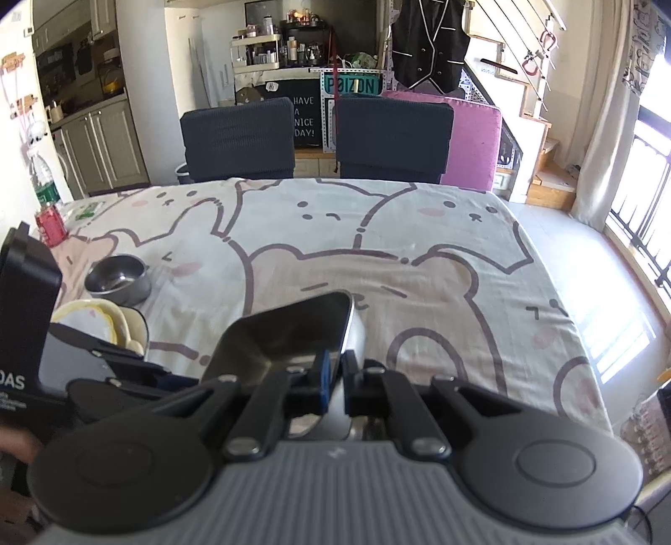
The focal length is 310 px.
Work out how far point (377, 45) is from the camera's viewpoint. Around 175.6 cm.
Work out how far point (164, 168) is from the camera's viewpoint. Around 208.9 cm.
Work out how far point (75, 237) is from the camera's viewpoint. Around 51.4 cm.
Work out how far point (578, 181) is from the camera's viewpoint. Around 189.9 cm.
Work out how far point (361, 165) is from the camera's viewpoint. Around 103.8 cm.
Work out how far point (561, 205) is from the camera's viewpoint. Around 204.0 cm.
